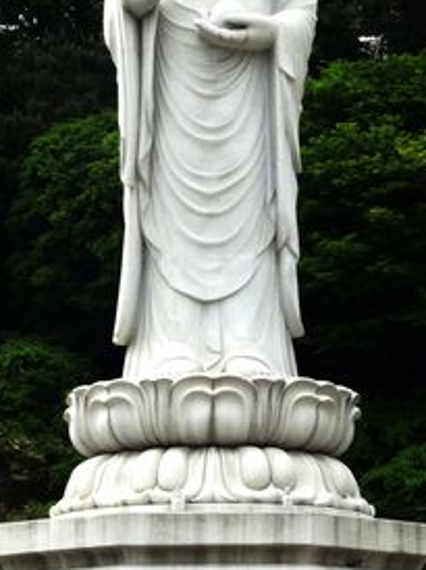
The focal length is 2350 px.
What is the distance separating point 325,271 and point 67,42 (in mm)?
8500

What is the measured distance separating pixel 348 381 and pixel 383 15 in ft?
22.2

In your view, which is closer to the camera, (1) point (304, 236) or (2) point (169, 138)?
(2) point (169, 138)

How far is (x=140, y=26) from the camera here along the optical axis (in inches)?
929

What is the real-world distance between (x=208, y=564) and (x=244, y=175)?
446 centimetres

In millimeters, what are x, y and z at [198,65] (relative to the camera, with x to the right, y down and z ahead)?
(-147, -2221, 23793)

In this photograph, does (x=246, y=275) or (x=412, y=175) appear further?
(x=412, y=175)

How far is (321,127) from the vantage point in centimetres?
3737

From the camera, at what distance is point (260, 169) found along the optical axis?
78.0 feet

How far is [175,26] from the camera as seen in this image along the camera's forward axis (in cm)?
2384

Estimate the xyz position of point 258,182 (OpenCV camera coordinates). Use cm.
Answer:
(46, -104, 2375)

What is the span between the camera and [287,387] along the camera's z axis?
73.2ft

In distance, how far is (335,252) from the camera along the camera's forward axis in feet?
116

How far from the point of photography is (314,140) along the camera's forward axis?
36558 millimetres

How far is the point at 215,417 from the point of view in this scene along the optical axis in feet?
72.7

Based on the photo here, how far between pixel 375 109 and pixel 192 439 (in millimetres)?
15931

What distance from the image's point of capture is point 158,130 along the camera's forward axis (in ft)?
78.1

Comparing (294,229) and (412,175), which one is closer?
(294,229)

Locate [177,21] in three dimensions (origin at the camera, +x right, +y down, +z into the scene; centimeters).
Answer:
(-36, -267, 2384)

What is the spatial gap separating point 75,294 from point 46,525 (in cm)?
1632

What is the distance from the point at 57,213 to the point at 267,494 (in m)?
16.3
